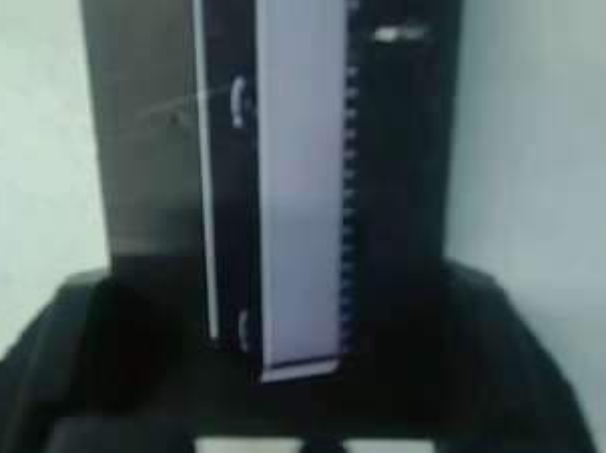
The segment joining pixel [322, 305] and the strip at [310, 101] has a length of 3.2 cm.
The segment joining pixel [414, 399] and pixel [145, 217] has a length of 5.5 cm.
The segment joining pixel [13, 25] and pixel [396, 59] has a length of 7.9 cm.
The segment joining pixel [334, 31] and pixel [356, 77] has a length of 0.7 cm.
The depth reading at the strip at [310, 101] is 9.3 cm.
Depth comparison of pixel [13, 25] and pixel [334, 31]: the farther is pixel [13, 25].
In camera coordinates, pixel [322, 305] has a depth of 9.7 cm.
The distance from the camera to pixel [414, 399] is 10.0 cm.
